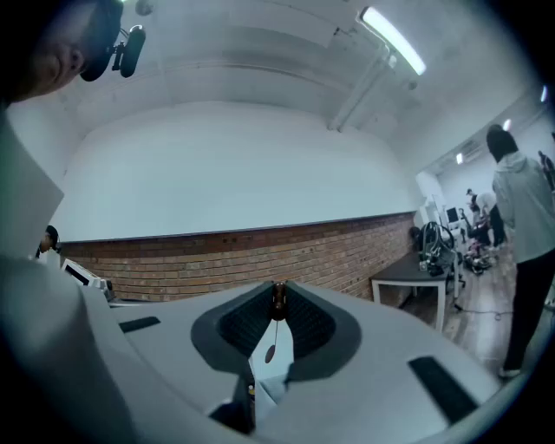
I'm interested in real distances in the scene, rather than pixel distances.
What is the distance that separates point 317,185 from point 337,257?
2.383 ft

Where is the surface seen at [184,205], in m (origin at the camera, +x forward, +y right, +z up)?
(0.833, -0.681, 0.102)

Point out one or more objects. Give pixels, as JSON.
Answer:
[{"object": "thin spoon", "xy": [270, 352]}]

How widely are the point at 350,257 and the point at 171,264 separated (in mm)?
1629

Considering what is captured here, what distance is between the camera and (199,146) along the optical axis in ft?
3.260

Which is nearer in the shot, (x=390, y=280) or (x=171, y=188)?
(x=171, y=188)

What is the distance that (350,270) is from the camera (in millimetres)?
1186

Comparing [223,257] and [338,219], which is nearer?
[223,257]

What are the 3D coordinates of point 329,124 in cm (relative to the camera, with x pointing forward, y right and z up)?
(158.5, 74.6, 139.0)

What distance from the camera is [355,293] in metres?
1.125

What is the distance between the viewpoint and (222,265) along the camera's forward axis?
0.921 m

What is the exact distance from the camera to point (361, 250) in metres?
1.289

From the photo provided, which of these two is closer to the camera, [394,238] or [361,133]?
[394,238]

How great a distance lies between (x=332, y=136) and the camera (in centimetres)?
154.4

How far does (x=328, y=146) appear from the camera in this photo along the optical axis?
143.3cm

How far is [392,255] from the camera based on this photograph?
1416mm

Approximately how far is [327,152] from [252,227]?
4.077ft

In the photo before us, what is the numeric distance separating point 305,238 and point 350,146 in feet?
5.049
